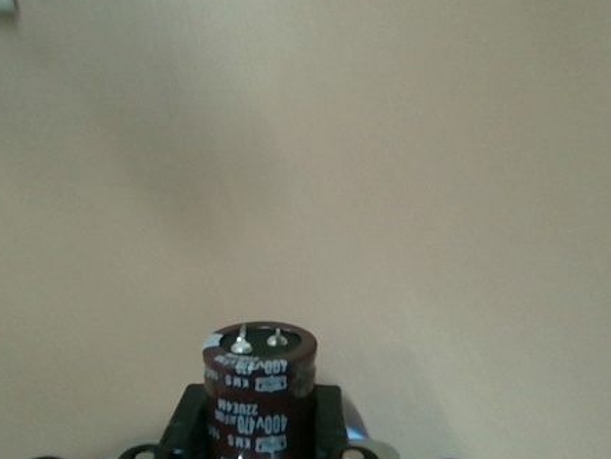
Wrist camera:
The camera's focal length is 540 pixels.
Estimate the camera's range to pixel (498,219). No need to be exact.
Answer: 30 cm.
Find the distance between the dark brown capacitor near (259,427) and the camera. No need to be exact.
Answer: 13 cm.
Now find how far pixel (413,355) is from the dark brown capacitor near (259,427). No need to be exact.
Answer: 20 cm.
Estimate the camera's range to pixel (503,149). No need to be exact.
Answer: 30 cm.
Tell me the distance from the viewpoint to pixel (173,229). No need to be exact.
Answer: 30 cm.
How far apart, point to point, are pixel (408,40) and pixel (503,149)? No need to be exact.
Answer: 8 cm.
